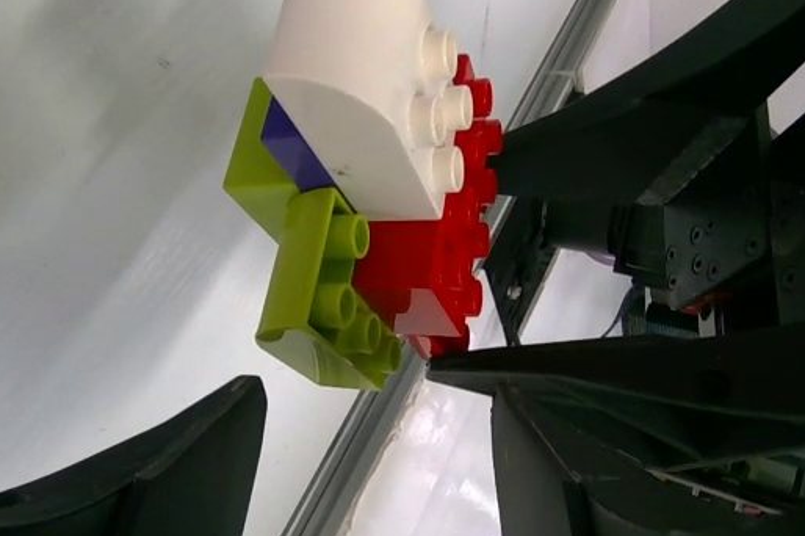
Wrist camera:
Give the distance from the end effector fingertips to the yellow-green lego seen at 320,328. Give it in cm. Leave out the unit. 2.7
